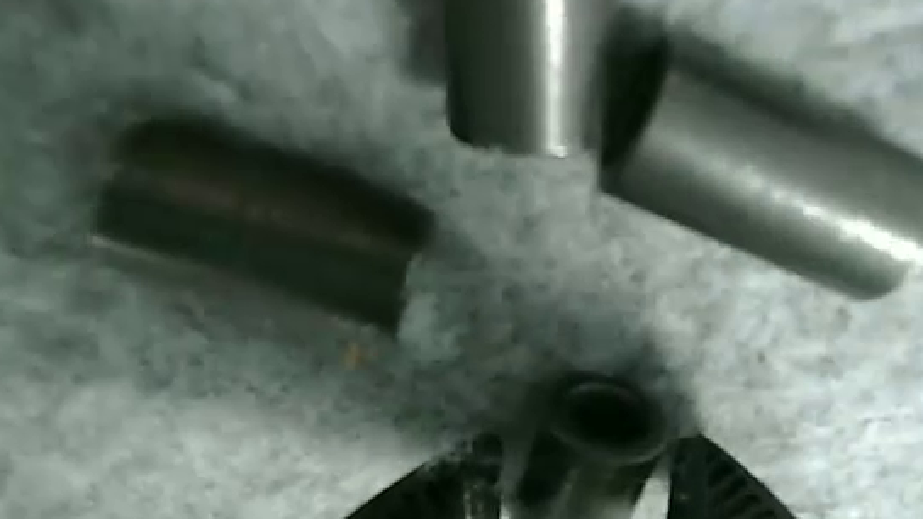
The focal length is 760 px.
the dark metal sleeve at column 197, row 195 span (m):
0.031
